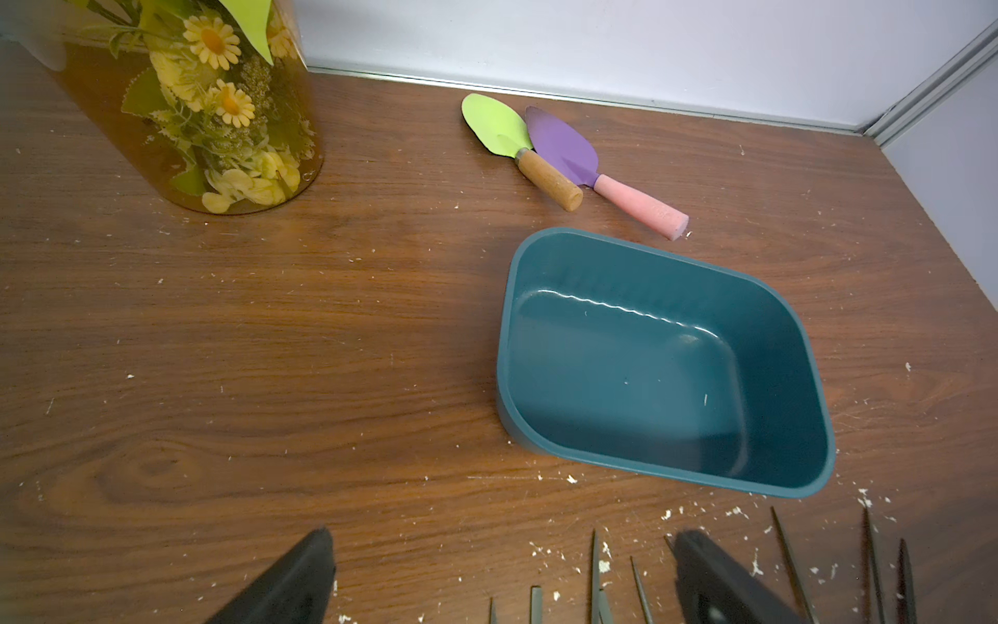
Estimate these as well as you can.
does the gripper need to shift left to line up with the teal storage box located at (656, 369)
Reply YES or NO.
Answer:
NO
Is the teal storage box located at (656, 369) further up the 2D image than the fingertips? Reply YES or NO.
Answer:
YES.
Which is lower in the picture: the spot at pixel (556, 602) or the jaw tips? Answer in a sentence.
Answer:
In the picture, the spot at pixel (556, 602) appears lower than the jaw tips.
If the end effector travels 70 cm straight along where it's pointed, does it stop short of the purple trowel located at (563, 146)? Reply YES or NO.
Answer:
NO
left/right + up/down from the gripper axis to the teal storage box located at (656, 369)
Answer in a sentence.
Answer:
To center the teal storage box located at (656, 369) on the tool axis, the gripper moves 0.140 m right and 0.076 m down.
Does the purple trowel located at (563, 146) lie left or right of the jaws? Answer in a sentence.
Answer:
Relative to the end effector, the purple trowel located at (563, 146) falls on the right.
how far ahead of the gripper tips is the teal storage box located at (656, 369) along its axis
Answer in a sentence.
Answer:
Along where the gripper points, the separation between its tips and the teal storage box located at (656, 369) is 0.205 m.
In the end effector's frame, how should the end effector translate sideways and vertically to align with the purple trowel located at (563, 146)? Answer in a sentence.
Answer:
The in-plane displacement from the gripper axis to the purple trowel located at (563, 146) amounts to 0.074 m right and 0.091 m up.
